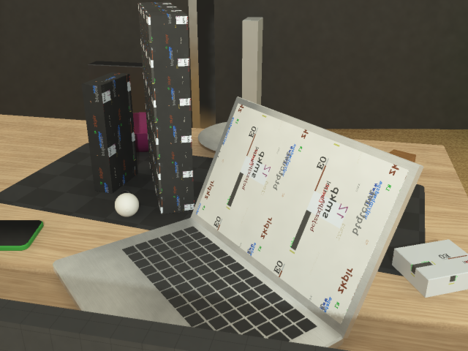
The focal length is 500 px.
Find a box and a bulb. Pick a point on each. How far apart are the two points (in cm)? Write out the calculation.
Box: pixel (167, 103), depth: about 73.2 cm
Bulb: pixel (126, 204), depth: about 77.2 cm
Difference across the image: about 16.4 cm
Depth difference = 77.2 - 73.2 = 4.0 cm
Total distance = sqrt(difference across the image^2 + depth difference^2) = sqrt(16.4^2 + 4.0^2) = 16.9 cm
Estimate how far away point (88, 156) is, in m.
1.031
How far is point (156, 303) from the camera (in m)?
0.578
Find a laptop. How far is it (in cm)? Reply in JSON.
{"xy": [260, 238], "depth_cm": 64.7}
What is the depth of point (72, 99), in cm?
353.2
